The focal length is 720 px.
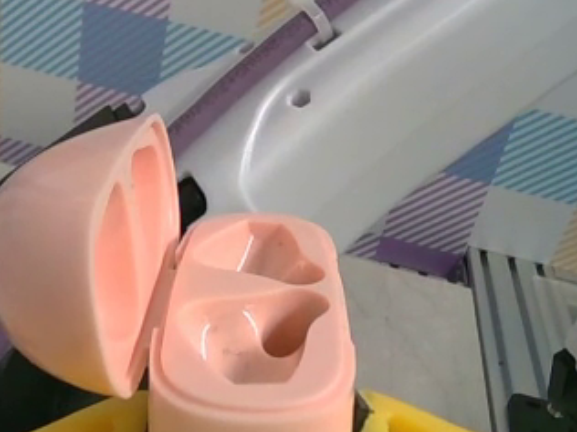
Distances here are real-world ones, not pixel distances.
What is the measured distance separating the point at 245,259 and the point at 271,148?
0.087 metres

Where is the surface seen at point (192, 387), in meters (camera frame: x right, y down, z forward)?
(-0.009, 0.015, 0.065)

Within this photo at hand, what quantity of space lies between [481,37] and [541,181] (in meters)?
0.574

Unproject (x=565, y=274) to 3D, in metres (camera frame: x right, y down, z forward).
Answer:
(0.286, 0.059, 0.765)

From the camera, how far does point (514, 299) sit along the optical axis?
70.6cm

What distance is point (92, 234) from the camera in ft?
0.213

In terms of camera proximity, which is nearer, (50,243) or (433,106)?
(50,243)

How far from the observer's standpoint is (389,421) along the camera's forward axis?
8.4 cm

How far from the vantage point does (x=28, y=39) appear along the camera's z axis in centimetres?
72.1

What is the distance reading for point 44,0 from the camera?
698mm

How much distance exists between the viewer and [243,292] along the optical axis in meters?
0.080

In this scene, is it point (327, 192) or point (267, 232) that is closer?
point (267, 232)

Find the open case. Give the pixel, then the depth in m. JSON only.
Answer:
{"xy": [252, 365], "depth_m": 0.077}

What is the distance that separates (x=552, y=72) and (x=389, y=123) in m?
0.054

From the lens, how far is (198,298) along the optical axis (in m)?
0.078

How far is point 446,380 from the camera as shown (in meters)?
0.588

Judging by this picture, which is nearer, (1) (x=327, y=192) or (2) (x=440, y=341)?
(1) (x=327, y=192)
